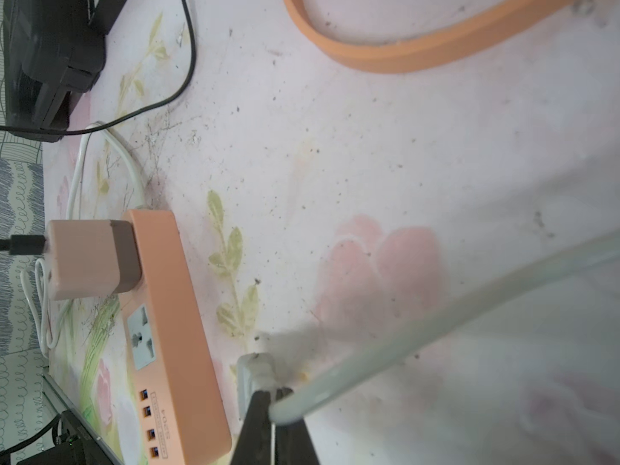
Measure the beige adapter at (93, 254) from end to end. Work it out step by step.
Physical span ≈ 4.4 cm
Opposite edges: (92, 220), (96, 296)
Span in pixels = √((96 − 92)² + (296 − 220)²) = 76 px
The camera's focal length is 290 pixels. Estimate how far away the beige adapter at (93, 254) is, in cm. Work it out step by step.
Distance = focal length × physical span / span in pixels = 290 × 4.4 / 76 = 16.8 cm
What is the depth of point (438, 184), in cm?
9.7
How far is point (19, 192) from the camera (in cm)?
57.6
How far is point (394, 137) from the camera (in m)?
0.106
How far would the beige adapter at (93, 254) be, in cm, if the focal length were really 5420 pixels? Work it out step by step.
Distance = focal length × physical span / span in pixels = 5420 × 4.4 / 76 = 313.8 cm
